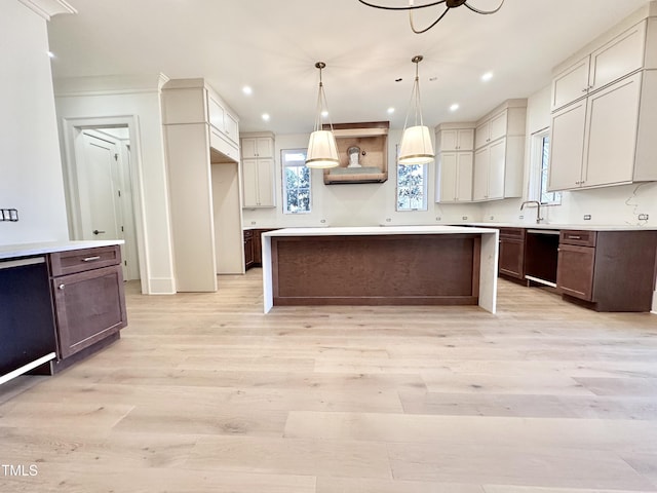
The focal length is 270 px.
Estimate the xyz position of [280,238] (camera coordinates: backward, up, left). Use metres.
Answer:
(-3.10, 0.09, 0.54)

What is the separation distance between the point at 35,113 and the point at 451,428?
3599 millimetres

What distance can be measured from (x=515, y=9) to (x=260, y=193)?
15.5 ft

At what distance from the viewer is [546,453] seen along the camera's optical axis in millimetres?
1147

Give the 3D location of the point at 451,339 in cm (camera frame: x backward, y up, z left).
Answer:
(-224, -76, -101)

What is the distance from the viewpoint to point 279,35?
8.87 feet

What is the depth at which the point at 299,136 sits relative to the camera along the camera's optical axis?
5.96m

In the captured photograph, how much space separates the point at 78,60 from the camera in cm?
304

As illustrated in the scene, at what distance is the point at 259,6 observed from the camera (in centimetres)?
234

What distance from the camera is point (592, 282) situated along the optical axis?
2762 mm

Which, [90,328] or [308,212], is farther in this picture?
[308,212]

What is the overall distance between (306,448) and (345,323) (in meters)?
1.47

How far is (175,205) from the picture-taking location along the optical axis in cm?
370

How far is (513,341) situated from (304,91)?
12.9ft

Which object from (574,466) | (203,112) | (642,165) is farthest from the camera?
(203,112)

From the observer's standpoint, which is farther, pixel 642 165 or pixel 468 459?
pixel 642 165

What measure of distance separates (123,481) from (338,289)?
7.68 feet

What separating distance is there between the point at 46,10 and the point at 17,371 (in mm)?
2743

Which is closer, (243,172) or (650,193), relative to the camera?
(650,193)

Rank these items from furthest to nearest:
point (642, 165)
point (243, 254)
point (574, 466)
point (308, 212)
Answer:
1. point (308, 212)
2. point (243, 254)
3. point (642, 165)
4. point (574, 466)

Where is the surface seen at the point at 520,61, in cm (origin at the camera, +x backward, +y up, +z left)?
(-329, 224, -233)

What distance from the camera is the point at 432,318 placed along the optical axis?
2697 millimetres

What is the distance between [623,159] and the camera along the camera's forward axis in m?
2.74
